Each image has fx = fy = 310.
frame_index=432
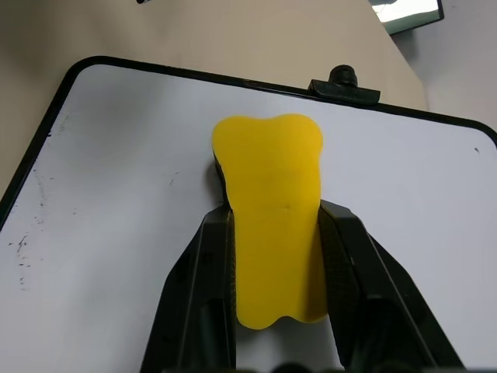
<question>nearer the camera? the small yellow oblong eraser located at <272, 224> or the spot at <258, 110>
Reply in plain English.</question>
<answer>Out of the small yellow oblong eraser located at <272, 224> and the spot at <258, 110>, closest to the camera is the small yellow oblong eraser located at <272, 224>.</answer>
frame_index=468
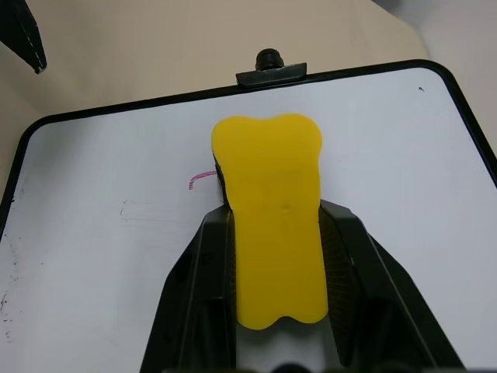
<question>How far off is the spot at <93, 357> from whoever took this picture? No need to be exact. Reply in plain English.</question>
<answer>The picture puts the spot at <93, 357> at a depth of 0.10 m.</answer>
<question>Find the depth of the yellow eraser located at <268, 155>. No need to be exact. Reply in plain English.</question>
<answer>The depth at the yellow eraser located at <268, 155> is 0.10 m.</answer>
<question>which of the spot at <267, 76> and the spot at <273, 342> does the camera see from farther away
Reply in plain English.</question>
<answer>As for the spot at <267, 76> and the spot at <273, 342>, the farther away is the spot at <267, 76>.</answer>
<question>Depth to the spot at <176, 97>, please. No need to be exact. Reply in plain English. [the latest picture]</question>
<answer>The estimated depth of the spot at <176, 97> from the camera is 0.14 m.</answer>
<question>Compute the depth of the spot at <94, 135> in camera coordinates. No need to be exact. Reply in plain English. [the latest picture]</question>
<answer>The depth of the spot at <94, 135> is 0.13 m.</answer>
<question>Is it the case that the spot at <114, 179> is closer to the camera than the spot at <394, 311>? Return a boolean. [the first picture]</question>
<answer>false</answer>
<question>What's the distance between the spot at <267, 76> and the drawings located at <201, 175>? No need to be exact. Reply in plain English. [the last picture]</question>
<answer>The drawings located at <201, 175> lie at a distance from the spot at <267, 76> of about 0.05 m.</answer>
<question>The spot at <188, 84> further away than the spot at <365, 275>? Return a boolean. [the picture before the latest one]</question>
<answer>true</answer>
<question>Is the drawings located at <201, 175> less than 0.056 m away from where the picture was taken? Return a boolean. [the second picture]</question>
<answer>false</answer>
